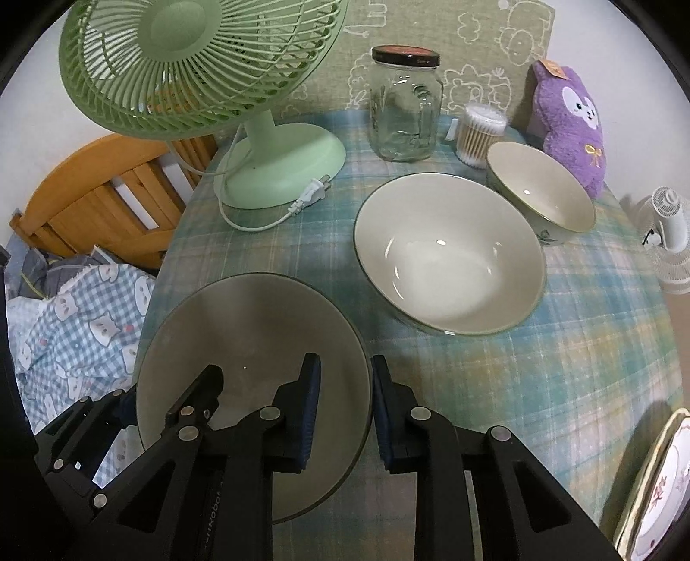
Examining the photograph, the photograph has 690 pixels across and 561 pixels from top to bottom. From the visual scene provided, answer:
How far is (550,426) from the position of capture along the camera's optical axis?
0.470 ft

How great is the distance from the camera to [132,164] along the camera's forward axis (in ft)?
1.11

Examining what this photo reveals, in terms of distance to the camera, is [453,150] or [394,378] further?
[453,150]

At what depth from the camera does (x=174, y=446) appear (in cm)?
5.6

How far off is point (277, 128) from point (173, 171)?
255mm

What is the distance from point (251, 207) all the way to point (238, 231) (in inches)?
1.27

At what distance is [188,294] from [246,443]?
0.20 meters

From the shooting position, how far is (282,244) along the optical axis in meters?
0.24

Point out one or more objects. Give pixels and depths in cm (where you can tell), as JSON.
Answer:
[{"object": "smaller bowl", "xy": [541, 196], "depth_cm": 21.2}, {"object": "large cream bowl", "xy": [242, 328], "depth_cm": 14.6}, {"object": "patterned plate", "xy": [660, 488]}, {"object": "green fan", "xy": [276, 173], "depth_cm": 26.4}, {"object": "glass jar", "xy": [406, 108]}, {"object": "purple plush", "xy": [569, 117]}]

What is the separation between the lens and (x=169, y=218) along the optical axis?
0.49m

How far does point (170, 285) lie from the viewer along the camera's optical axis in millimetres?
230

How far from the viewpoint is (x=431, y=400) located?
16.8 cm

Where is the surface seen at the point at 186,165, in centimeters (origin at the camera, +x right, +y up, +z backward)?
(-16.2, 13.5, -21.7)

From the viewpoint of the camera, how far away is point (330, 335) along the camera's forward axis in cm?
12.6

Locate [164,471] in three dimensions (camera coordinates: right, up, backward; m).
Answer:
(-0.050, -0.049, -0.049)

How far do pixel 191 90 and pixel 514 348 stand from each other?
30.0 centimetres

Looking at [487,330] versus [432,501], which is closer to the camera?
[432,501]

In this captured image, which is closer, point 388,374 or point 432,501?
point 432,501
